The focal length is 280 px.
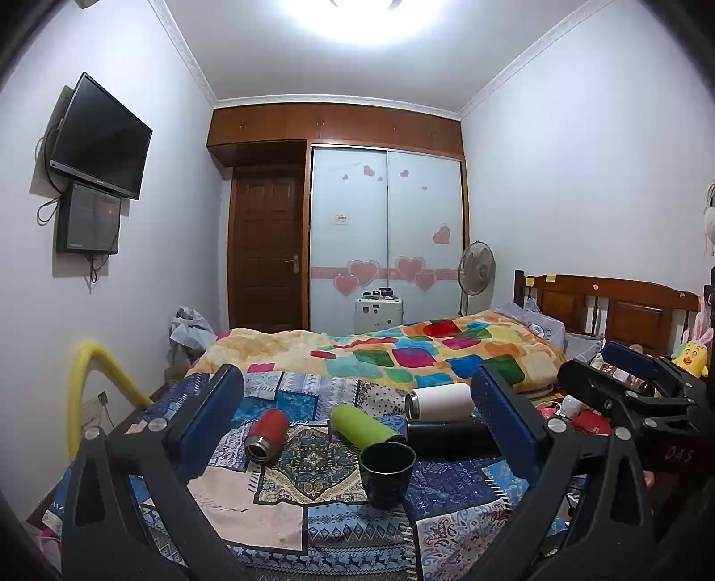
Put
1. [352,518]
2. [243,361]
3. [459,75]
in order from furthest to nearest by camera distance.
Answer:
[459,75]
[243,361]
[352,518]

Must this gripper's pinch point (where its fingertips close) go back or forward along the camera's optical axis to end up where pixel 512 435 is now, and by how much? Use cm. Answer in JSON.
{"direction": "back", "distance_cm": 6.0}

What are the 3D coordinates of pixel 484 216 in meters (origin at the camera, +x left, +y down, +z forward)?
(-1.125, -0.642, 2.220)

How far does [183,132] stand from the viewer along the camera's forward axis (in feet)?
5.278

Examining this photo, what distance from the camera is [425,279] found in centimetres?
250.4

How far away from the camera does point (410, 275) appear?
2486 mm

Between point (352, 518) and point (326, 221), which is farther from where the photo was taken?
point (326, 221)

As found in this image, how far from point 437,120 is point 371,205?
1.226m

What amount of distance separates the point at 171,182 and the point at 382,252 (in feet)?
6.162

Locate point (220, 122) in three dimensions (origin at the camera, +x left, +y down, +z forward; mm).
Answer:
(1371, -1637, 2099)

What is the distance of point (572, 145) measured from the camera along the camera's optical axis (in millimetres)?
1085

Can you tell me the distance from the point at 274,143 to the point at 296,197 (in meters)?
0.723

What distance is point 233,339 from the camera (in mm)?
990

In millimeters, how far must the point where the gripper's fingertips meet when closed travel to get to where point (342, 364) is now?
789

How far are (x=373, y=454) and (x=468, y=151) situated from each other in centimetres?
282.1

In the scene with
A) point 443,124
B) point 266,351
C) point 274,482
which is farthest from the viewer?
point 443,124

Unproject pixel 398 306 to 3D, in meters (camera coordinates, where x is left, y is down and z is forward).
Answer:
(-0.304, 0.145, 2.096)

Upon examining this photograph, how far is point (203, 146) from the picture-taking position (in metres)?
2.047

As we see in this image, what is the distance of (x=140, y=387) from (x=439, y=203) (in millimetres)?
2821

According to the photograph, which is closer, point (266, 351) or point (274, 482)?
point (274, 482)

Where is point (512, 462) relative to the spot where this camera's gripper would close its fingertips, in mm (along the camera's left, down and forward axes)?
(-51, 23, -64)

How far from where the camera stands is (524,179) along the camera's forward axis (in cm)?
161.7

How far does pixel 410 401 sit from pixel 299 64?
2440mm

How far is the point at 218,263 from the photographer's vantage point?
2.767m

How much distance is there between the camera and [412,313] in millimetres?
2503

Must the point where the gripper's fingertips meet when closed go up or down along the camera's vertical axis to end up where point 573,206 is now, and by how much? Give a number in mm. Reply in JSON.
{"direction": "up", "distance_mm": 510}
